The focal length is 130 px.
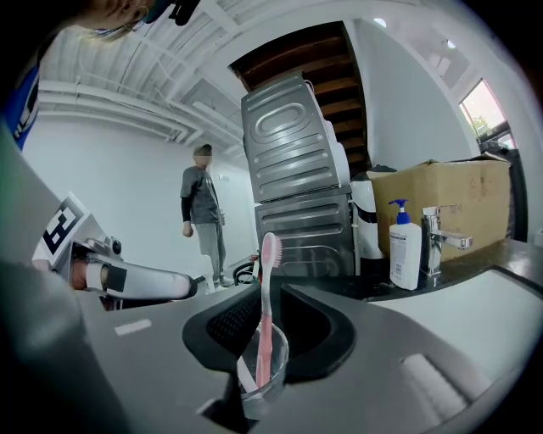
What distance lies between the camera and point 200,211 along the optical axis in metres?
1.183

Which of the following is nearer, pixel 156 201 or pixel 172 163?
pixel 156 201

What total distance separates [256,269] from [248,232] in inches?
74.16

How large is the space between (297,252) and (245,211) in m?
2.411

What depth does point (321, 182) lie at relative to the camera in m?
0.567

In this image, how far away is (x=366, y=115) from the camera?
110.7 cm

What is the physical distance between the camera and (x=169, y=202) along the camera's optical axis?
59.27 inches

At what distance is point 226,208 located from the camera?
2449 millimetres

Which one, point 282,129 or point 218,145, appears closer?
point 282,129

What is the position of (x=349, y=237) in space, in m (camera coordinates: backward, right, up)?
(-0.528, 0.351, -0.083)

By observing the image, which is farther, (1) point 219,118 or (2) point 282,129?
(1) point 219,118

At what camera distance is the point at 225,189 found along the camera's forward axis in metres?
2.467

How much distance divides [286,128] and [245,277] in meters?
1.456

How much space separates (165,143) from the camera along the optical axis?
141.2cm

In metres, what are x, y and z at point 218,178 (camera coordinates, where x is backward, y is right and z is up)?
(-2.330, -1.043, 0.806)

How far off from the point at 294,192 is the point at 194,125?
188.7cm

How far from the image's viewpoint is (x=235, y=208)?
2647 mm
